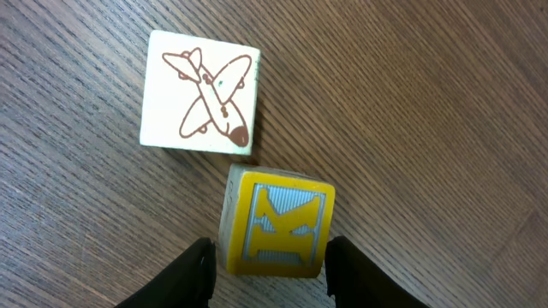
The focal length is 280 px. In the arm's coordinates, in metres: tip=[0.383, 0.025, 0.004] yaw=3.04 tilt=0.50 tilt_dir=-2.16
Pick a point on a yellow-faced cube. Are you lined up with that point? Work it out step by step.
Yellow-faced cube: pixel (278, 202)
Where the gripper would land: (271, 252)
Error right in the picture ≈ -0.002 m
Error up in the picture ≈ 0.020 m
Picture right, in the arm's axes = (cos(yaw), sin(yaw)) = (cos(3.04), sin(3.04)) = (-0.995, 0.101)
Picture up, in the arm's axes = (-sin(yaw), cos(yaw)) = (-0.101, -0.995)
Move = error right × picture right + error up × picture up = -0.002 × (-0.995, 0.101) + 0.020 × (-0.101, -0.995) = (0.000, -0.020) m
Goal = tip + move = (0.383, 0.025) + (0.000, -0.020) = (0.383, 0.005) m
Length of the move = √(0.000² + (-0.020)²) = 0.02000 m
Lined up (within 0.02 m)? 0.02000 ≥ 0.02, so no
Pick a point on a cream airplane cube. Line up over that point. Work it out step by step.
Cream airplane cube: pixel (202, 69)
Where the gripper would land: (271, 252)
Error right in the picture ≈ -0.024 m
Error up in the picture ≈ 0.056 m
Picture right, in the arm's axes = (cos(yaw), sin(yaw)) = (cos(3.04), sin(3.04)) = (-0.995, 0.101)
Picture up, in the arm's axes = (-sin(yaw), cos(yaw)) = (-0.101, -0.995)
Move = error right × picture right + error up × picture up = -0.024 × (-0.995, 0.101) + 0.056 × (-0.101, -0.995) = (0.018, -0.058) m
Goal = tip + move = (0.383, 0.025) + (0.018, -0.058) = (0.401, -0.033) m
Length of the move = √(0.018² + (-0.058)²) = 0.061 m
Lined up already (within 0.02 m)? 0.061 ≥ 0.02, so no
